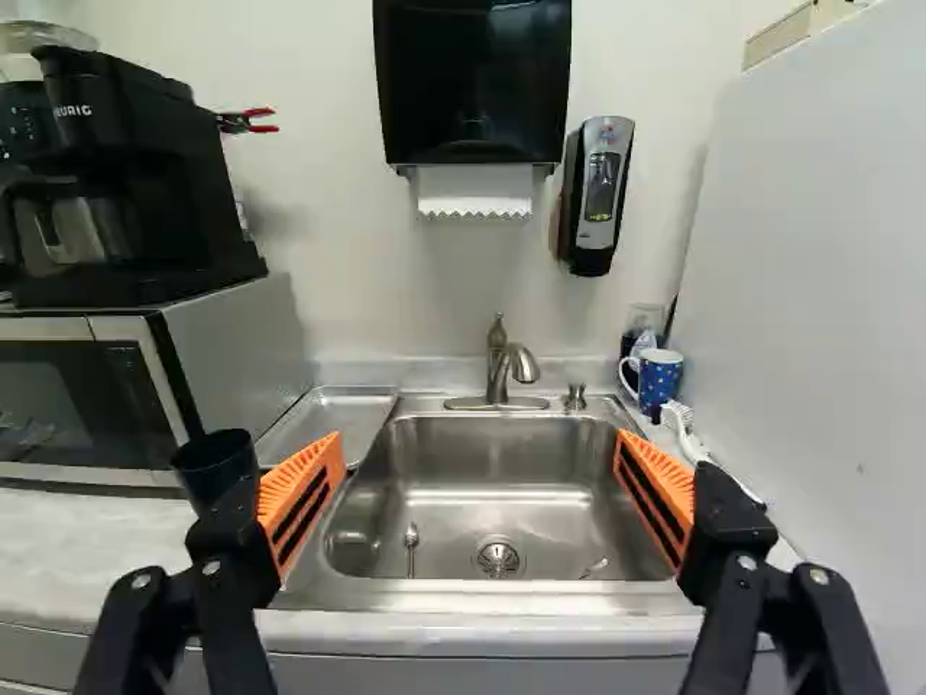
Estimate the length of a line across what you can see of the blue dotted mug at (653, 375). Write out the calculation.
True size ≈ 11.8 cm
Endpoints: (636, 358), (675, 397)
Size in pixels = √((675 − 636)² + (397 − 358)²) = 55 px
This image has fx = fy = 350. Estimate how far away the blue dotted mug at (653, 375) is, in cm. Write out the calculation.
Distance = focal length × true size / size in pixels = 350 × 11.8 / 55 = 75.1 cm
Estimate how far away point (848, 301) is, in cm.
40.7
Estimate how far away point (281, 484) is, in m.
0.135
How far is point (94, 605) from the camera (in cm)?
41.9
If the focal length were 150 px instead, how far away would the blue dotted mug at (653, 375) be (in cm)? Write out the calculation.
Distance = focal length × true size / size in pixels = 150 × 11.8 / 55 = 32.2 cm
